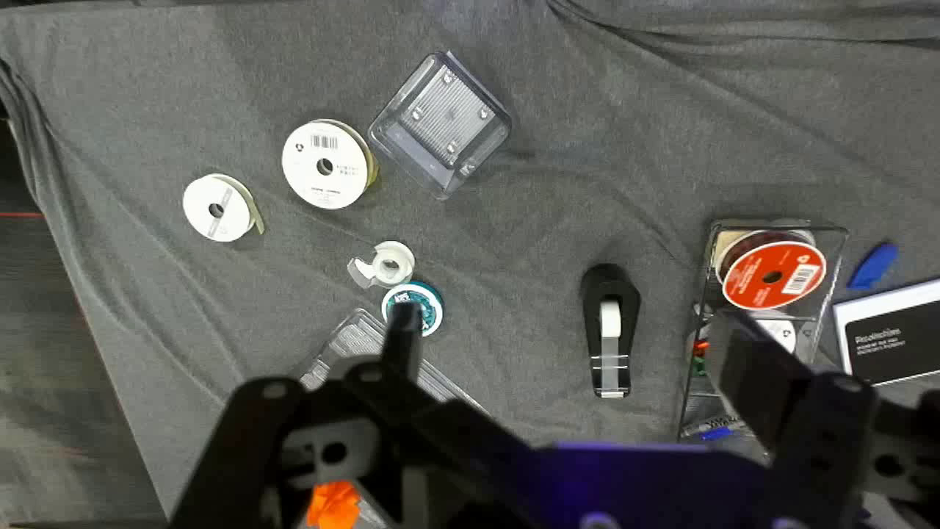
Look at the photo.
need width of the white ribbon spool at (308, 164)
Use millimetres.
104 millimetres
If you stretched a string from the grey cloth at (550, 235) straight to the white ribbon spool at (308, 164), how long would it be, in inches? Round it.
12 inches
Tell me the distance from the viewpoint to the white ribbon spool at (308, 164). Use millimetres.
629 millimetres
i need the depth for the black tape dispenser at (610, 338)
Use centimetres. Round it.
61 centimetres
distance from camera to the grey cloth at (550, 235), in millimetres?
647 millimetres
